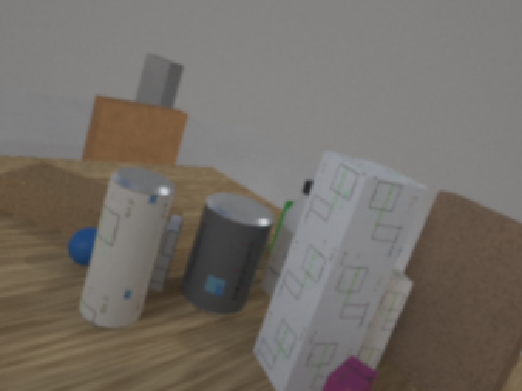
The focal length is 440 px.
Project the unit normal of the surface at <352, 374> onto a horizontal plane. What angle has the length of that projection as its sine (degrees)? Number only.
0
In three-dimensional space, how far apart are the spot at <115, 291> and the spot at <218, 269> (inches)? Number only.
4.1
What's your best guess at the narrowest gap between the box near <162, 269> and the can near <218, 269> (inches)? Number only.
0.7
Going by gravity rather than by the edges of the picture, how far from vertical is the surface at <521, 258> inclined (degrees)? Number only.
0
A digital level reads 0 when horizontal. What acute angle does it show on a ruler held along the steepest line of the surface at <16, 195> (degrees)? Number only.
90
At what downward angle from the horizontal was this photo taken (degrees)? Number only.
16
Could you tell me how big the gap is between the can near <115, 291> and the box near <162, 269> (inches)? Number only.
1.3
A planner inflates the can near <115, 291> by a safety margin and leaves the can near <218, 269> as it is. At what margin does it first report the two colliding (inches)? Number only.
2.1
